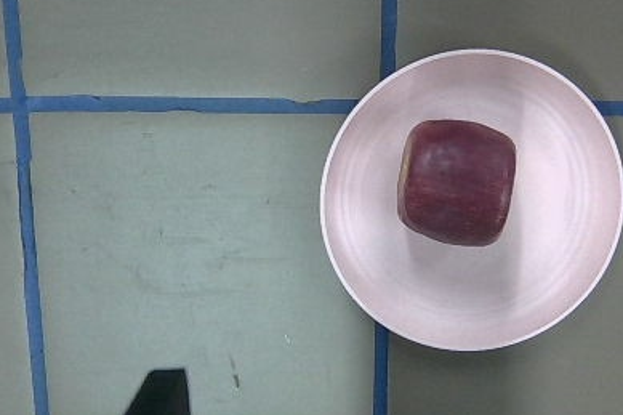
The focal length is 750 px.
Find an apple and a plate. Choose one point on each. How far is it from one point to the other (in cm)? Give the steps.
Apple: at (458, 170), depth ≈ 41.9 cm
Plate: at (444, 295), depth ≈ 50.5 cm
Difference in the image plane ≈ 8.0 cm
Depth difference = 50.5 − 41.9 = 8.6 cm
Distance = √(difference in the image plane² + depth difference²) = √(8.0² + 8.6²) = 11.7 cm
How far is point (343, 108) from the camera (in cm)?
48.8
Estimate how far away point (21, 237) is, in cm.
49.8
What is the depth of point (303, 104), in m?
0.487
